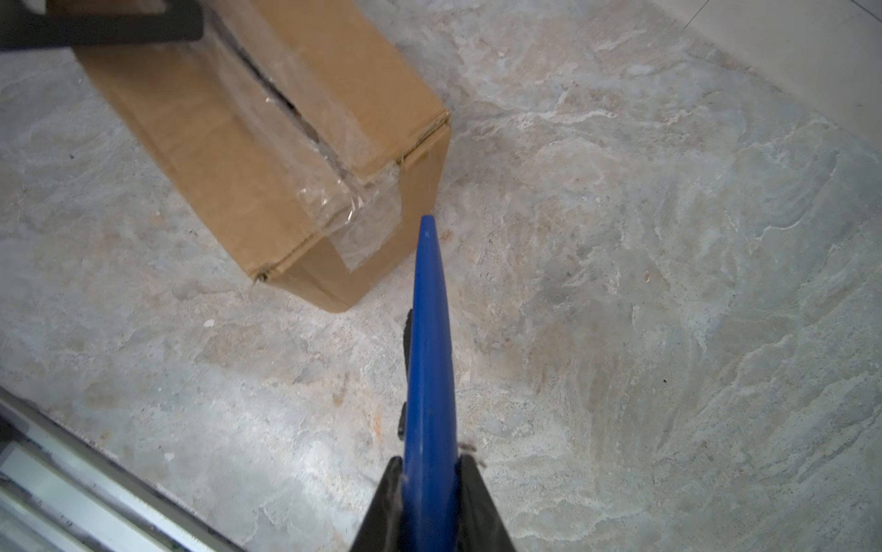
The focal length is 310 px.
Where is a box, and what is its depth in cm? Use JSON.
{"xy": [286, 117], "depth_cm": 15.3}
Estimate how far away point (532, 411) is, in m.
0.302
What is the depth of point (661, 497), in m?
0.299
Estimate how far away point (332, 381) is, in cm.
29.0
